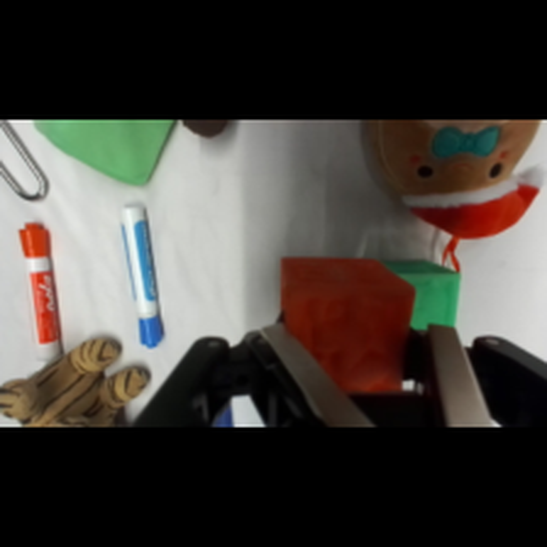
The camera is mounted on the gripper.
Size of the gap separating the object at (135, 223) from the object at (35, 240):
7.2 centimetres
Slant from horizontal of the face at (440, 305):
6 deg
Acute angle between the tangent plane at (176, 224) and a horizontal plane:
0 deg
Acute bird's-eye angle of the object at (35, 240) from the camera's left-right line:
88 deg
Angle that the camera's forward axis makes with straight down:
11 deg
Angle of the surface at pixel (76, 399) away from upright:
18 deg
